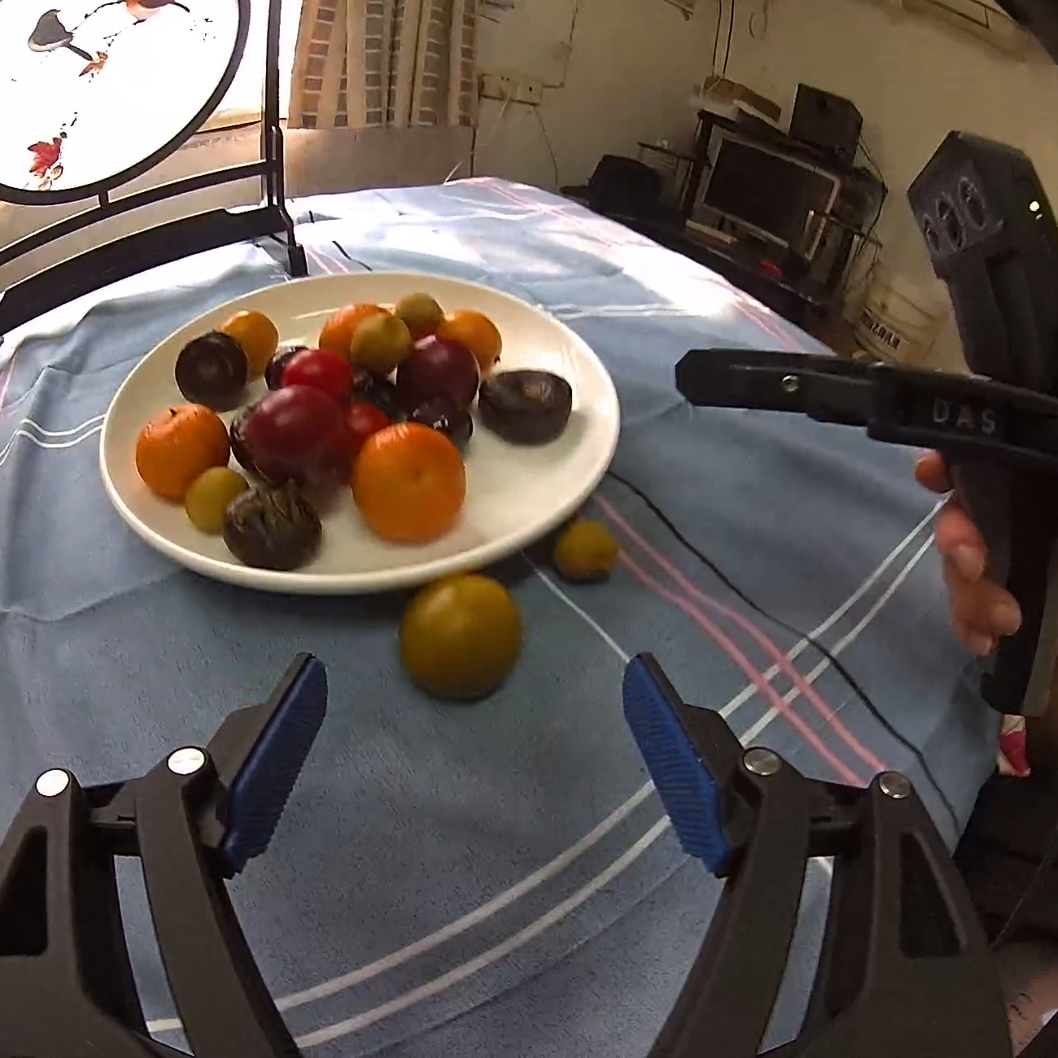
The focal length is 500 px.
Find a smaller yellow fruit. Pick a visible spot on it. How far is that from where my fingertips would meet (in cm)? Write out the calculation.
Where the fingertips would meet: at (472, 664), depth ≈ 13.1 cm
Smaller yellow fruit: at (586, 550), depth ≈ 18.8 cm
Ahead = object depth - fingertip depth = 18.8 - 13.1 = 5.7 cm
Right of the fingertips ≈ 4.3 cm
Down from the fingertips ≈ -2.9 cm
Total distance = √(ahead² + right² + down²) = √(5.7² + 4.3² + (-2.9)²) = 7.7 cm
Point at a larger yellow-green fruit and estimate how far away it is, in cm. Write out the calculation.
Location: (460, 636)
Opposite edges: (460, 574), (460, 700)
Apparent size = 700 - 574 = 126 px
Real size ≈ 4.0 cm
Depth = focal length · real size / apparent size = 500 · 4.0 / 126 = 15.9 cm
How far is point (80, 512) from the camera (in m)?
0.19
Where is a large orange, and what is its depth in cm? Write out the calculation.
Location: (408, 481)
Opposite edges: (408, 421), (408, 544)
Apparent size = 544 - 421 = 123 px
Real size ≈ 4.6 cm
Depth = focal length · real size / apparent size = 500 · 4.6 / 123 = 18.7 cm
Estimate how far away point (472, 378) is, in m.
0.24
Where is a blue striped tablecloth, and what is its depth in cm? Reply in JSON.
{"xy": [73, 652], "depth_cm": 14.7}
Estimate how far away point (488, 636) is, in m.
0.15
